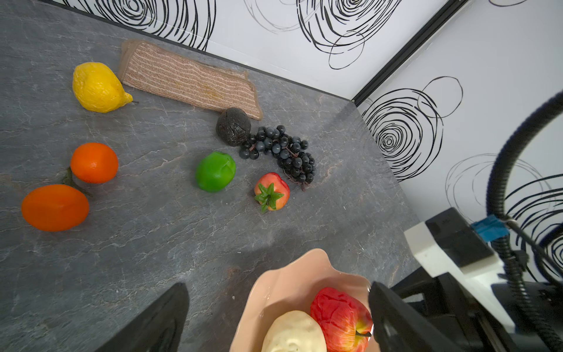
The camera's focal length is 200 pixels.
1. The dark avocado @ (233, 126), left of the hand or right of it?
left
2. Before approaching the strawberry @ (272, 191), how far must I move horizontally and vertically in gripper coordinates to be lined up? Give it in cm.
0.8 to the left; 6.5 down
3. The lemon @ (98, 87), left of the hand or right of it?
left
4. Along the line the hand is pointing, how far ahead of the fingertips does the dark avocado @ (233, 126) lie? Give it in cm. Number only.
26.5
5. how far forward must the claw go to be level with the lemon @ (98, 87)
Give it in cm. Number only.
20.3
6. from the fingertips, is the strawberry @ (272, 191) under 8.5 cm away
No
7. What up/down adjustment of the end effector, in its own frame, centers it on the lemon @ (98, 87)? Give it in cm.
7.4 up
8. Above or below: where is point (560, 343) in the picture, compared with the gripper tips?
Below
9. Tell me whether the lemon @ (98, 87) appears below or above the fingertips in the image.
Above
